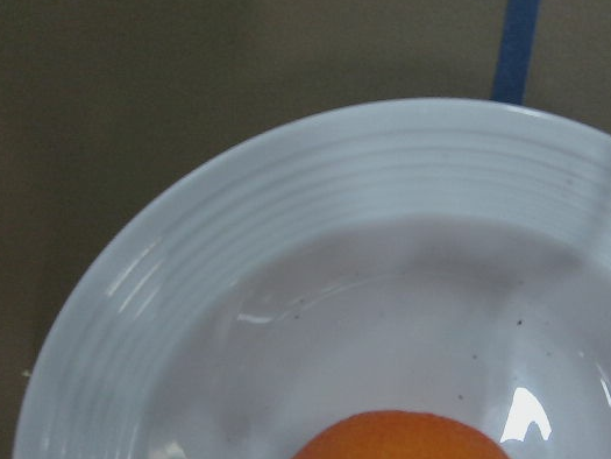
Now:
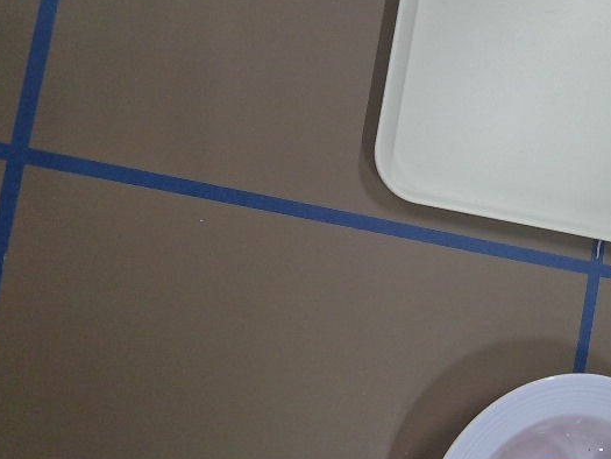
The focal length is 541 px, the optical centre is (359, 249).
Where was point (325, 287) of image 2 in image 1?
out of view
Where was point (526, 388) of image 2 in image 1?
[282, 136]
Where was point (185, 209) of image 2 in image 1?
out of view
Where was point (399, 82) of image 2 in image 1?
out of view
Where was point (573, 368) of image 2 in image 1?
hidden
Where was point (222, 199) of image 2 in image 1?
out of view
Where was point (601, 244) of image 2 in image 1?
out of view
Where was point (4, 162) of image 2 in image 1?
out of view
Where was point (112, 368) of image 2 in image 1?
out of view
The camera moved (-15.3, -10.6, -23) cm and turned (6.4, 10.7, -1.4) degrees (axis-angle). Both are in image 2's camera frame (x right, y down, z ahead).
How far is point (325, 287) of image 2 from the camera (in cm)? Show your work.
Match in image 1: out of view, so can't triangulate
Estimated depth ≈ 36.6 cm
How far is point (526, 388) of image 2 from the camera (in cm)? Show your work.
Match in image 1: (282, 136)
Lens distortion: small
With the camera's turn undone = (282, 136) rotated by (-6.4, -10.7, 1.4) degrees = (179, 191)
Shift in x = 179 − 526 = -347 px
Pixels from centre = 179 − 359 = -180 px
Depth = (focal length × move right − pixels from centre × move ahead) ÷ shift = (541 × (-15.3) − (-180) × (-23)) ÷ (-347) = (-8277.3 − 4140) ÷ (-347) = -12417.3 ÷ (-347) = 35.8 cm
